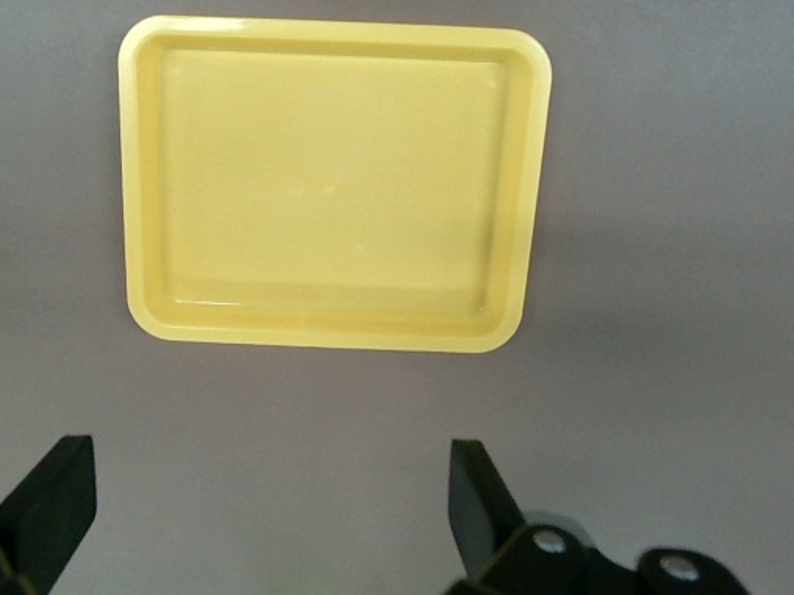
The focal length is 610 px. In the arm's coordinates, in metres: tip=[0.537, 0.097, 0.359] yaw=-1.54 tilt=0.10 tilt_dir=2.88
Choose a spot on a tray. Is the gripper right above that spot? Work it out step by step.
Tray: at (332, 177)
Spot straight below the gripper: (315, 214)
Offset right in the picture ≈ 0.014 m
Offset up in the picture ≈ 0.032 m
Picture right, in the arm's axes = (cos(yaw), sin(yaw)) = (cos(-1.54), sin(-1.54)) = (0.031, -1.000)
Picture up, in the arm's axes = (-sin(yaw), cos(yaw)) = (1.000, 0.031)
Move = offset right * picture right + offset up * picture up = 0.014 * (0.031, -1.000) + 0.032 * (1.000, 0.031) = (0.032, -0.013) m
Goal = tip + move = (0.537, 0.097) + (0.032, -0.013) = (0.569, 0.084) m
Length of the move = sqrt(0.032^2 + (-0.013)^2) = 0.035 m
Lined up (within 0.02 m)? 0.035 >= 0.02, so no
